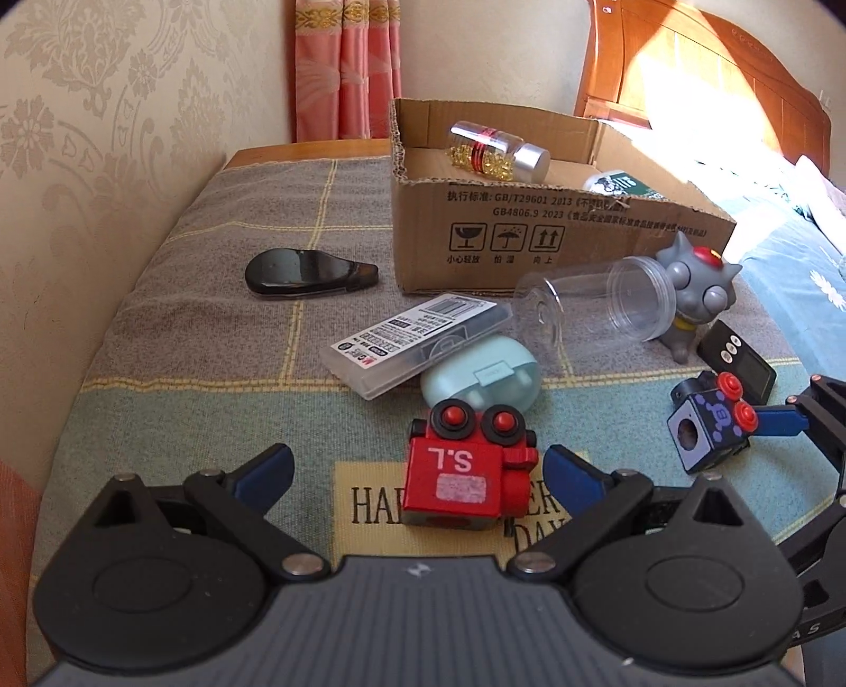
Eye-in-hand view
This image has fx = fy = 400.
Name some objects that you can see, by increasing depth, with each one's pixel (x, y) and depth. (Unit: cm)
- red toy train: [466, 469], 14.4 cm
- clear rectangular plastic box: [374, 360], 17.3 cm
- light blue plastic case: [495, 369], 18.3 cm
- gray cat figurine: [701, 279], 18.9 cm
- brown cardboard box: [454, 229], 21.0 cm
- black remote control: [720, 348], 22.3 cm
- black glossy oval object: [277, 272], 24.1 cm
- clear plastic jar: [584, 313], 24.3 cm
- bottle with gold capsules: [492, 153], 31.5 cm

